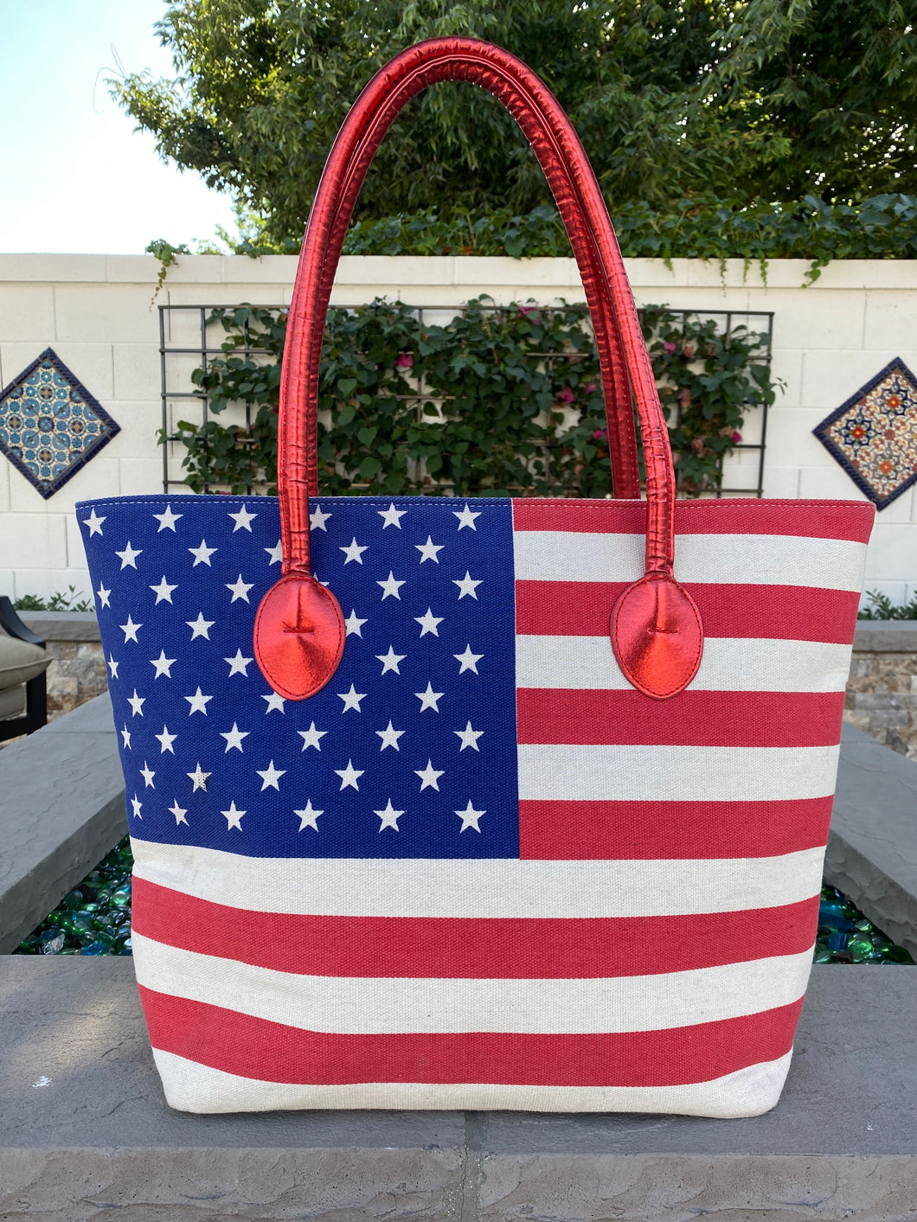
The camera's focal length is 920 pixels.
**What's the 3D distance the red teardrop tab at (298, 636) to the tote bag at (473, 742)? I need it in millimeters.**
roughly 114 millimeters

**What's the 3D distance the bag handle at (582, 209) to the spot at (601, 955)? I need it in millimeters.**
roughly 430 millimeters

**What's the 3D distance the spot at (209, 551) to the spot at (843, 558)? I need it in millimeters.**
roughly 355 millimeters

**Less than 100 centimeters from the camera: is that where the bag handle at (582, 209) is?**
yes

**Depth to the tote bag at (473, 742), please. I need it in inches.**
Close to 20.3 inches.

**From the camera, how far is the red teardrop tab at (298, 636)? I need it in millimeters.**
It's 501 millimeters away.

